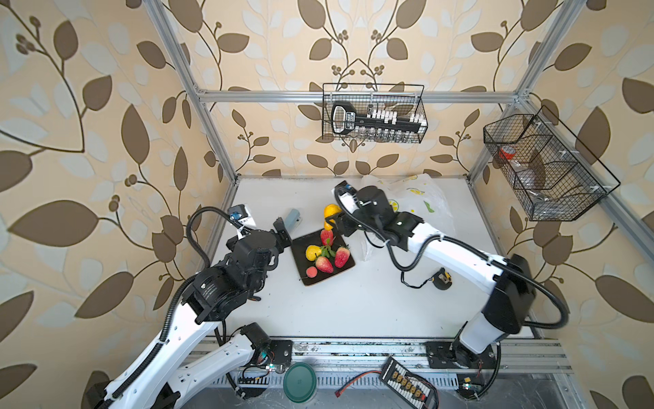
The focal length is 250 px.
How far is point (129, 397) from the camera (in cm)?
38.2
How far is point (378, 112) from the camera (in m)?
0.825
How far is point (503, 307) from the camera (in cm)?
44.0
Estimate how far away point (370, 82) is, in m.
0.908
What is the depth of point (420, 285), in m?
0.890
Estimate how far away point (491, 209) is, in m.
1.156
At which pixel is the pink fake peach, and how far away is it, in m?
(312, 271), 0.886 m
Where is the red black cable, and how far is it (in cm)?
(354, 379), 71.6 cm
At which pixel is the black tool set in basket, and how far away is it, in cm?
(345, 120), 86.1 cm
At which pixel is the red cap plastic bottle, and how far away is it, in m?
(523, 173), 0.713 m
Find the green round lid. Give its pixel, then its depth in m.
(300, 382), 0.625 m
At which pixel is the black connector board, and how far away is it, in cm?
(404, 382), 69.5 cm
